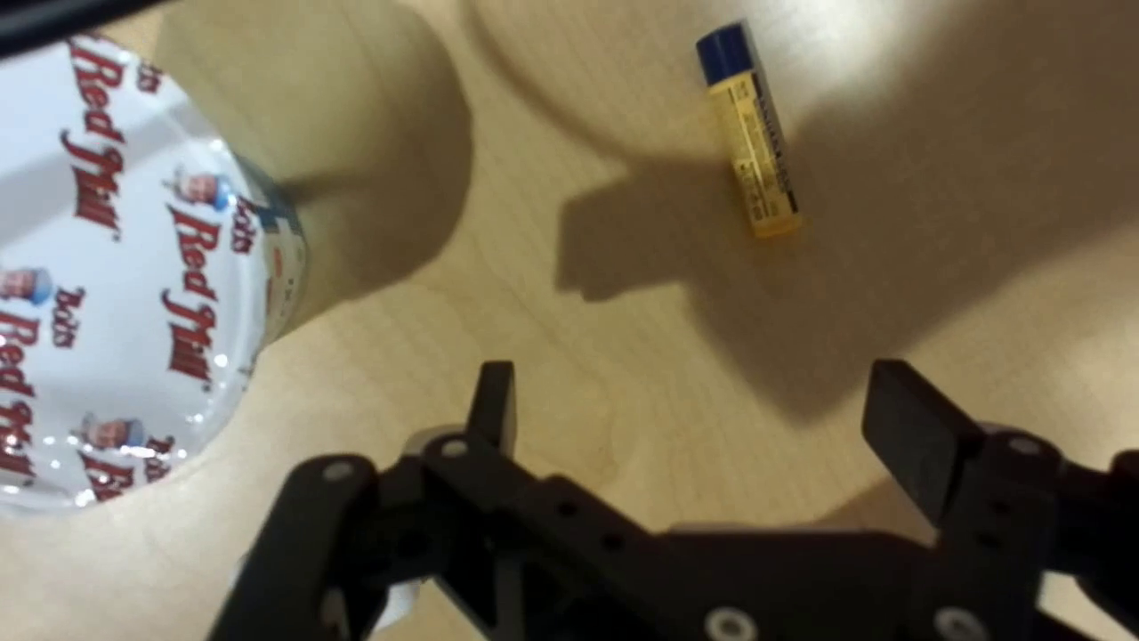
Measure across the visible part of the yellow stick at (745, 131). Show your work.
True span ≈ 1.8 cm
Opposite edges: (725, 138), (778, 121)
Apparent span = √((778 - 725)² + (138 - 121)²) = 56 px
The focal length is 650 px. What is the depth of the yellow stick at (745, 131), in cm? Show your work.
Distance from the camera = focal length × true span / apparent span = 650 × 1.8 / 56 = 20.9 cm
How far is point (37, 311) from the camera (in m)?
0.124
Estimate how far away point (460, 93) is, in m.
0.209
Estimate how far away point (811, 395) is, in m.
0.243
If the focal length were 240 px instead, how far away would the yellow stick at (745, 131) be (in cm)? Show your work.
Distance from the camera = focal length × true span / apparent span = 240 × 1.8 / 56 = 7.7 cm
